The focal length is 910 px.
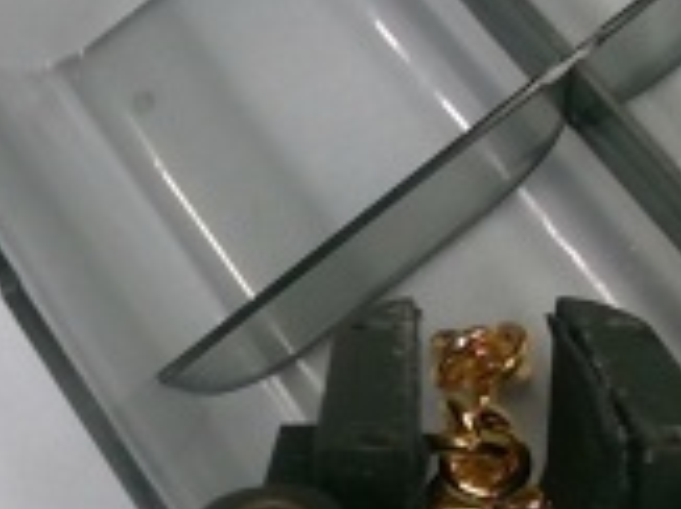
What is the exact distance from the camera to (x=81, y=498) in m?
0.131

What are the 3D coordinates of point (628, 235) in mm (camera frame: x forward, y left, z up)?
(117, -38, 2)

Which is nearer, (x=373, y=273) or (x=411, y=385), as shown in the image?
(x=411, y=385)

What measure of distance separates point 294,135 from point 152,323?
3.4 cm

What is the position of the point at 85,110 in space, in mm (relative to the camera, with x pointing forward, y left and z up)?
(146, 38, 21)

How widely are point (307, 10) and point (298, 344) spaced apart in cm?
5.1

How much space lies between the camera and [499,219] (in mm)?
123

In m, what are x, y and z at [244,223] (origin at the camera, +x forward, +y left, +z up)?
(0.134, 0.013, 0.004)

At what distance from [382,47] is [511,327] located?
0.048 meters

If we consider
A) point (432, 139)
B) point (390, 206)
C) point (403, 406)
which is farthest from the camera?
point (432, 139)

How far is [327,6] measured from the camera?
0.456 feet

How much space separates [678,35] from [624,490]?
0.233ft

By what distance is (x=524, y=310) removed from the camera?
11.9 cm

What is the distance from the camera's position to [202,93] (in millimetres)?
141

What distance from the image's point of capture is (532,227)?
121 mm

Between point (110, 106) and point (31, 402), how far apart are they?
46mm

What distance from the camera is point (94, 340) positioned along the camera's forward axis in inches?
3.99

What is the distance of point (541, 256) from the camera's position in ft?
0.393

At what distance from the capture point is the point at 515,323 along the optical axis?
11.8 centimetres

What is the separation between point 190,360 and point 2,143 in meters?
0.062

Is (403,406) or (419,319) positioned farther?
(419,319)

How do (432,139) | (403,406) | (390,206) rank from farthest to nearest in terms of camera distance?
(432,139) > (390,206) > (403,406)
